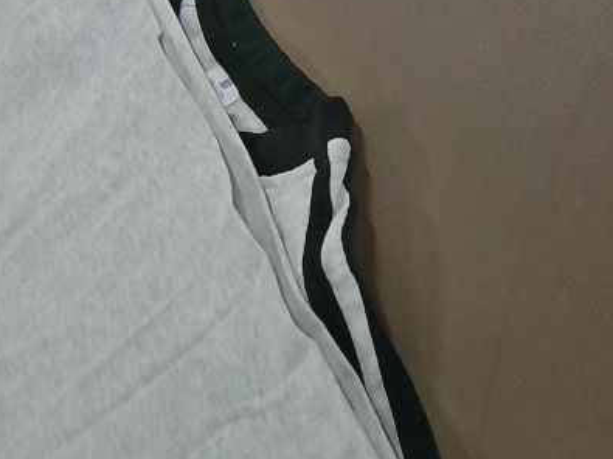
dist the point at 398,354 to the point at 193,428? (Unit: inches) -> 3.9
what depth is the point at 396,421 at
(Unit: inches) -> 9.8
Can you tell how far the point at 598,259 is from the camera? (Unit: inches) -> 8.9
Which is farther away in this picture, the point at 398,354 or the point at 145,22? -> point at 145,22
Which has the larger distance to the camera, the point at 599,258 or the point at 193,428? -> point at 193,428
So how far away from us is the point at 484,388 in this picture? (Unit: inches) -> 9.3
Tell me the distance between the point at 145,22 and the point at 396,421. (Unit: inches) -> 10.1
